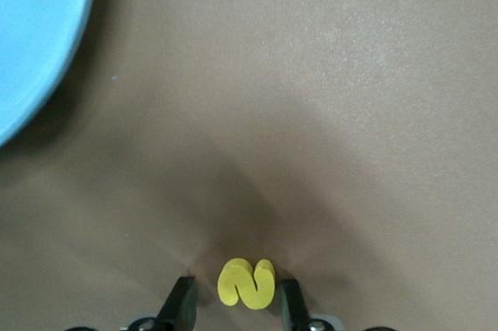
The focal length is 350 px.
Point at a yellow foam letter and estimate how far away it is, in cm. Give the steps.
Position in the image: (236, 282)
Endpoints: (217, 282), (274, 284)
Span in pixels = √((274 − 217)² + (284 − 282)²) = 57 px
Real span ≈ 2.4 cm
Distance from the camera = focal length × real span / span in pixels = 350 × 2.4 / 57 = 14.7 cm
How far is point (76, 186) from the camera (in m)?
0.152
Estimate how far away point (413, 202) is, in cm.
14.3
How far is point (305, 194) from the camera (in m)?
0.146
